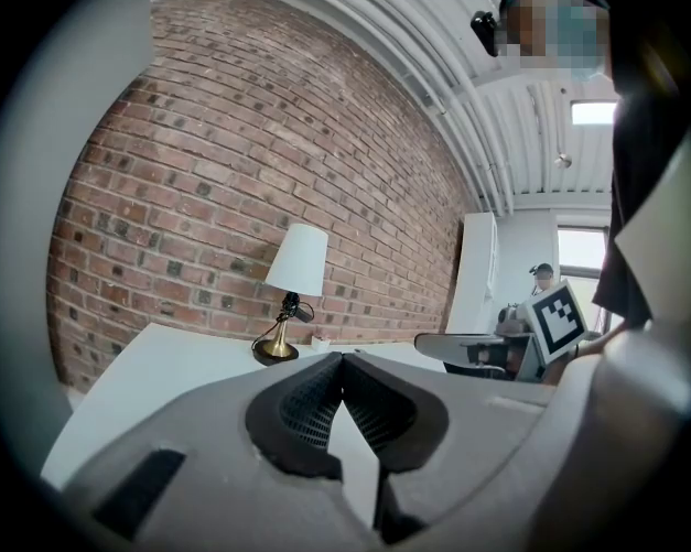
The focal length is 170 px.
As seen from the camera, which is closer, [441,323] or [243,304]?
[243,304]

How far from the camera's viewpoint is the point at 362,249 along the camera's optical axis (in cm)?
71.3

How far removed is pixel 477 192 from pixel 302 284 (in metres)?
2.965

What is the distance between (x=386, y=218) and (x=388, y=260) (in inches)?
8.28

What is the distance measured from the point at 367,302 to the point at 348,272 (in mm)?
184

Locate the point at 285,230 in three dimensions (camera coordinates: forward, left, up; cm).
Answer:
(51.3, 19.4, 14.7)

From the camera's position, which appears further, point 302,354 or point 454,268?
point 454,268

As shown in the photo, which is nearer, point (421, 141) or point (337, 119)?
point (337, 119)

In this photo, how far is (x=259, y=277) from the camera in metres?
0.480

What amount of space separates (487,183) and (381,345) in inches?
95.26

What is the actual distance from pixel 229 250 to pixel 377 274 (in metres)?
0.613

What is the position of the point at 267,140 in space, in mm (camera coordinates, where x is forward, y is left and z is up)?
(427, 258, 449)

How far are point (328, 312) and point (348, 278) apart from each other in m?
0.161

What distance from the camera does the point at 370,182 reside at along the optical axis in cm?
70.5

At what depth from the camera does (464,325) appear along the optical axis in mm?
1230

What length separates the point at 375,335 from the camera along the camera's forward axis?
828 millimetres

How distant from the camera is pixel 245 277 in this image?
1.493 feet

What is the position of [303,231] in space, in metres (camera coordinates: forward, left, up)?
(0.405, 0.106, 0.112)

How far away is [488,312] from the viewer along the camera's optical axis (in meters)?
1.565

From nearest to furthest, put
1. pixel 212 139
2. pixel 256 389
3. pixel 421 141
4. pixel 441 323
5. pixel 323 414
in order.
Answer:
pixel 256 389 < pixel 323 414 < pixel 212 139 < pixel 421 141 < pixel 441 323

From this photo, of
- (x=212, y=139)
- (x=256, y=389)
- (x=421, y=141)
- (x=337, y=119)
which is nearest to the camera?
(x=256, y=389)

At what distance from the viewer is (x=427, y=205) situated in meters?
1.025

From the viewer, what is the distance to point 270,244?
0.490 meters
